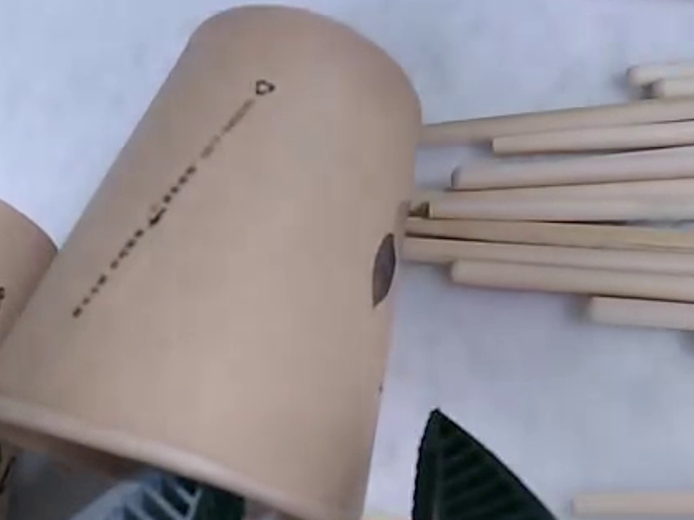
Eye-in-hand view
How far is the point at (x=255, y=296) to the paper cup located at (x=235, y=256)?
Close to 7 millimeters.
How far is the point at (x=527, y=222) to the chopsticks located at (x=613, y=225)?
Close to 17 millimeters.
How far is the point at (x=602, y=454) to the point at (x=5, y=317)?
Close to 116 millimeters.
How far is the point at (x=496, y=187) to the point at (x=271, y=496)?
Close to 90 millimeters.
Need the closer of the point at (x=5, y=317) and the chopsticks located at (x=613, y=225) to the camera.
The point at (x=5, y=317) is closer to the camera.
